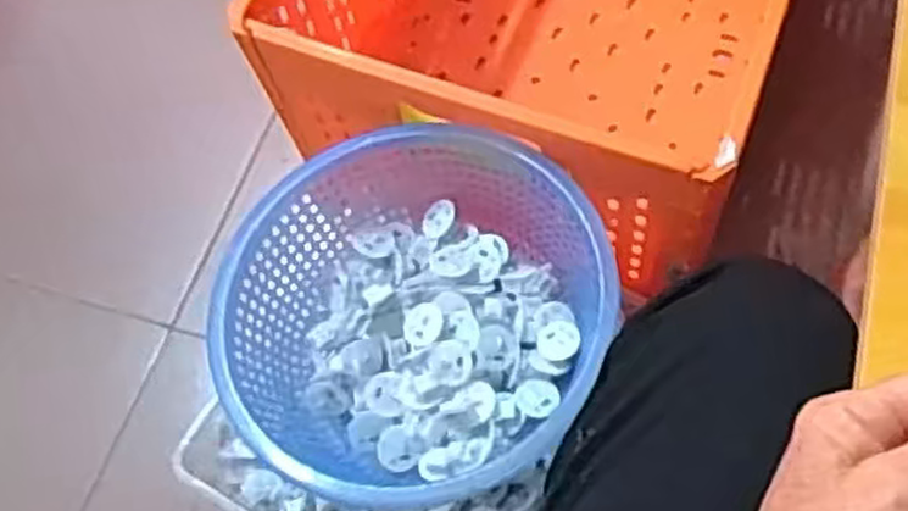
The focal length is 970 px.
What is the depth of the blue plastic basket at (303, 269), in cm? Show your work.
Endpoints: (205, 316), (621, 319)
Physical span: about 30.7 cm
Span in the image = sqrt((621 - 205)^2 + (319 - 316)^2) = 416 px
Depth = focal length * physical span / span in the image = 970 * 30.7 / 416 = 71.6 cm
